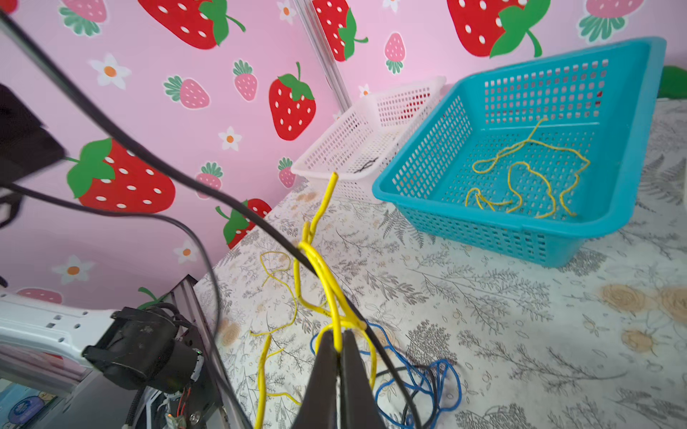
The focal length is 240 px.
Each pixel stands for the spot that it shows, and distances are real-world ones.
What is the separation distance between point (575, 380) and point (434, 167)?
0.316 meters

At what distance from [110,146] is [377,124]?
2.158 feet

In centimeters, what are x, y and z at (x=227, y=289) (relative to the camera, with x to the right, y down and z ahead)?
(-25.3, 17.1, 54.5)

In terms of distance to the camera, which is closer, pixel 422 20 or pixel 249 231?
pixel 422 20

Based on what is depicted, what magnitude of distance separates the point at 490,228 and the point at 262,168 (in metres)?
0.644

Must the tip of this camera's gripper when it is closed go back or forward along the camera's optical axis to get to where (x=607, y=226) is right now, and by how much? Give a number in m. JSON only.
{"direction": "forward", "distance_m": 0.092}

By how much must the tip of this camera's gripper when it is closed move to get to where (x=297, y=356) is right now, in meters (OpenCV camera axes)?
(-0.059, 0.151, 0.256)

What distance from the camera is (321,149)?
24.93 inches

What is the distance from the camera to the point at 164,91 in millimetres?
566

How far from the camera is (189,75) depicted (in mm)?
591

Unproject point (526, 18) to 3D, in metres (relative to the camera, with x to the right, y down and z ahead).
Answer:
(0.345, -0.327, 0.443)

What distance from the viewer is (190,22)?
0.573 m

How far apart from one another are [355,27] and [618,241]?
28.11 inches

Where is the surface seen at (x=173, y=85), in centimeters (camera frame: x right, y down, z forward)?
(-39.6, -27.5, 57.4)

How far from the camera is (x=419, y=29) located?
22.60 inches

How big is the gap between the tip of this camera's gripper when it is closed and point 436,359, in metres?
0.234

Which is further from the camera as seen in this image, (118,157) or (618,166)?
(118,157)

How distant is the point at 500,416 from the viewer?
21.8 cm

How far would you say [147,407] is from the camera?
0.404 meters

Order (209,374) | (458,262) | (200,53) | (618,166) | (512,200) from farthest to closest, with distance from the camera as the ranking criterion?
(200,53) > (209,374) > (512,200) > (458,262) > (618,166)

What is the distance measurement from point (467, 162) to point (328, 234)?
1.007 feet

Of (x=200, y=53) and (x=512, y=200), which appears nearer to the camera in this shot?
(x=512, y=200)

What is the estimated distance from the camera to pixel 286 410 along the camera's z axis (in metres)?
0.305

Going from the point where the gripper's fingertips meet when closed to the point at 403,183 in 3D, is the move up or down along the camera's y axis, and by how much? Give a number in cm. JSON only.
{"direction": "up", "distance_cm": 8.9}

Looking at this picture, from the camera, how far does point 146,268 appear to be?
0.609m

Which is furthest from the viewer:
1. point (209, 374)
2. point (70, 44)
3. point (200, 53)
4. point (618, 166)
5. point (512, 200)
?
point (200, 53)

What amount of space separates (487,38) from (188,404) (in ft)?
2.701
